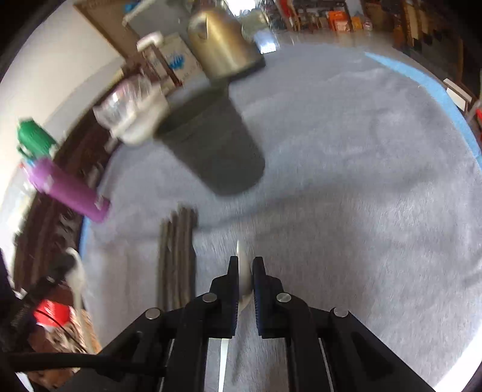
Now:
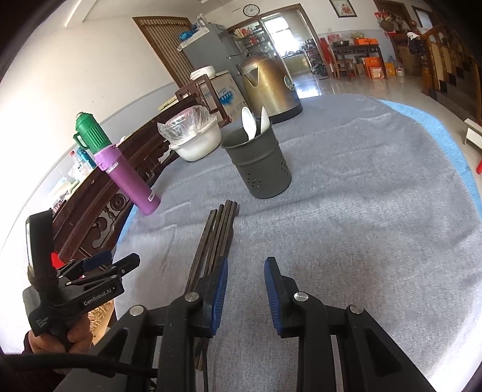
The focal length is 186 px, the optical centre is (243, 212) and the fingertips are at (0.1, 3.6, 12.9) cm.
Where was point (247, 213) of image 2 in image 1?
[209, 223]
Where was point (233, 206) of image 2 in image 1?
[189, 214]
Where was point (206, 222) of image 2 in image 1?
[160, 239]
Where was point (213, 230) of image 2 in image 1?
[170, 252]
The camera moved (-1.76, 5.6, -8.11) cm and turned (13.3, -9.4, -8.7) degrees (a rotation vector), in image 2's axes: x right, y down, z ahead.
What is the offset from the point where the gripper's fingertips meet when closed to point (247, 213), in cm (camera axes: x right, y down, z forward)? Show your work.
Match in image 1: (209, 223)
Lens distortion: small
Without the rotation = (209, 223) rotated by (-13.3, 9.4, 8.7) degrees = (235, 264)
Disparity in y = 264 − 213 = 51 px
Pixels from centre = 264 − 212 = 52 px
Depth = (focal length × move down − pixels from centre × move ahead) / disparity = (186 × 5.6 − 52 × (-8.11)) / 51 = (1041.6 − (-421.72)) / 51 = 1463.32 / 51 = 28.7 cm
Right of the camera = (x − centre x) × depth / focal length = (247 − 243) × 28.7 / 186 = 0.6 cm
Down from the camera = (y − centre y) × depth / focal length = (213 − 212) × 28.7 / 186 = 0.2 cm
Offset = (right, down, depth) − fingertips = (0.6, 0.2, 28.7) − (0.1, 3.6, 12.9) = (0.5, -3.4, 15.8) cm
Would the fingertips close on that exact spot? no
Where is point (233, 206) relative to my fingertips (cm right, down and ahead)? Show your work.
Match in image 1: (189, 214)
Lens distortion: small
Without the rotation = (189, 214) rotated by (-13.3, 9.4, 8.7) degrees = (217, 251)
Disparity in y = 251 − 206 = 45 px
Pixels from centre = 251 − 212 = 39 px
Depth = (focal length × move down − pixels from centre × move ahead) / disparity = (186 × 5.6 − 39 × (-8.11)) / 45 = (1041.6 − (-316.29)) / 45 = 1357.89 / 45 = 30.2 cm
Right of the camera = (x − centre x) × depth / focal length = (233 − 243) × 30.2 / 186 = -1.6 cm
Down from the camera = (y − centre y) × depth / focal length = (206 − 212) × 30.2 / 186 = -1.0 cm
Offset = (right, down, depth) − fingertips = (-1.6, -1.0, 30.2) − (0.1, 3.6, 12.9) = (-1.7, -4.6, 17.3) cm
Would the fingertips close on that exact spot? no
